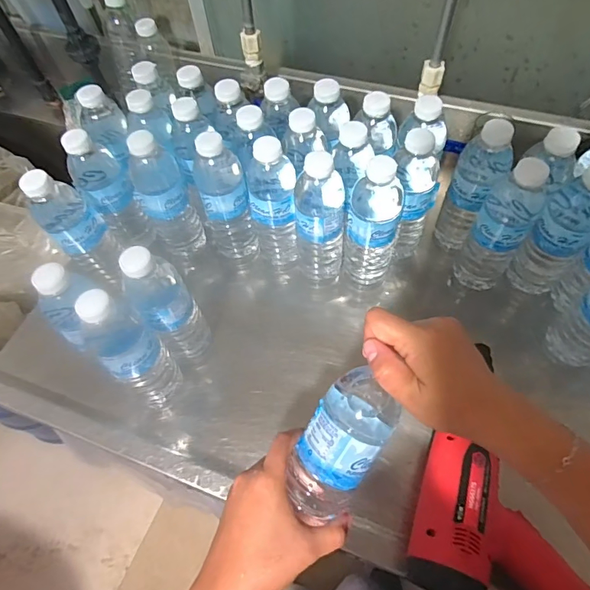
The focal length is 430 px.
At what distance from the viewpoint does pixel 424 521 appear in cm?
41.5

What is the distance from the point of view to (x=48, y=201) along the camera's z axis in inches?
19.63

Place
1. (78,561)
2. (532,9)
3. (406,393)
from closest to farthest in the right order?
(406,393) < (532,9) < (78,561)

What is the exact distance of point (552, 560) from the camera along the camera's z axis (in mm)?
409

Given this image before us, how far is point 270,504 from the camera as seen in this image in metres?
0.326

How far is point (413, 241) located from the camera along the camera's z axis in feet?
2.078

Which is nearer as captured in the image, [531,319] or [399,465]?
[399,465]

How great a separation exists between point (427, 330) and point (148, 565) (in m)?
1.260

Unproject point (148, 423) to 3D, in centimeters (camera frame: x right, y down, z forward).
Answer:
(-18.5, 16.2, 54.5)

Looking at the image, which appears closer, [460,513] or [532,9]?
[460,513]

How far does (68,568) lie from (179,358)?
1105 millimetres

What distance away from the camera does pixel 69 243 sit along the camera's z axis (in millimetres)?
545

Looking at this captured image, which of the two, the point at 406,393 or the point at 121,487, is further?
the point at 121,487

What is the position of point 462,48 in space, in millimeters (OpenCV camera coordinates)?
(254, -374, 654)

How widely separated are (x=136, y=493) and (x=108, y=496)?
95 millimetres

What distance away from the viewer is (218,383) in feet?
1.854

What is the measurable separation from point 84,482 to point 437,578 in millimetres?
1292

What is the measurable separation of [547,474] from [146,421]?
1.450 feet

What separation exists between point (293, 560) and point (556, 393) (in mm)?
421

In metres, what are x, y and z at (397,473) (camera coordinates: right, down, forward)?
(0.118, 0.207, 0.500)

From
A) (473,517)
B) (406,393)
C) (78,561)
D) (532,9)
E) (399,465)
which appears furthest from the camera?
(78,561)

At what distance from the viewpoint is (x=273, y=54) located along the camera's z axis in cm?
79.0

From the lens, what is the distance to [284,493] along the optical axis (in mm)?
334
